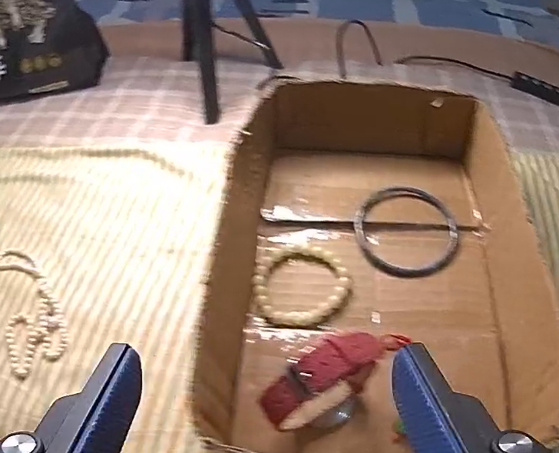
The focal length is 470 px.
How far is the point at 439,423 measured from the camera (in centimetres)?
8.3

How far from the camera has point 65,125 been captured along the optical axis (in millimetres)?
433

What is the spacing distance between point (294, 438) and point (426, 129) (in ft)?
0.802

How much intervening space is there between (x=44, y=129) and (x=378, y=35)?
1.269 ft

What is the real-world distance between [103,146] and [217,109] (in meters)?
0.111

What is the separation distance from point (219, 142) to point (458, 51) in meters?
0.303

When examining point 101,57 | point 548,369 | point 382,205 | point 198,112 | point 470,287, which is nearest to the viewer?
point 548,369

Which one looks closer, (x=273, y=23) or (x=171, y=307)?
(x=171, y=307)

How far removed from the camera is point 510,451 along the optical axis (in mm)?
71

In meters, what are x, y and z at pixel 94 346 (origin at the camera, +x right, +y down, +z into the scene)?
(-0.116, 0.075, 0.273)

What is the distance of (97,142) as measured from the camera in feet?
1.336

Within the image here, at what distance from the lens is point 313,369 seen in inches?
7.66

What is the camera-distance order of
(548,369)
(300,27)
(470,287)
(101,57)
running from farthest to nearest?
(300,27) > (101,57) > (470,287) > (548,369)

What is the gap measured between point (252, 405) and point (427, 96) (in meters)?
0.246

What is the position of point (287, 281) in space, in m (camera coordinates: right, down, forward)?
(0.005, 0.034, 0.295)

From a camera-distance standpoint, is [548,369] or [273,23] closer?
[548,369]

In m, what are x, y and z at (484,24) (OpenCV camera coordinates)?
(0.289, -0.282, 0.577)

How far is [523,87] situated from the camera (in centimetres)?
43.7

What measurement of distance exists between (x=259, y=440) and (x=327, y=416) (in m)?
0.038

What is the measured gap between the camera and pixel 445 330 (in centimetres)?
26.5

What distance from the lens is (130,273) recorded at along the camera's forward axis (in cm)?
31.0

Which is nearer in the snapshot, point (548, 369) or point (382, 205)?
point (548, 369)

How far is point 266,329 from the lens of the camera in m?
0.274
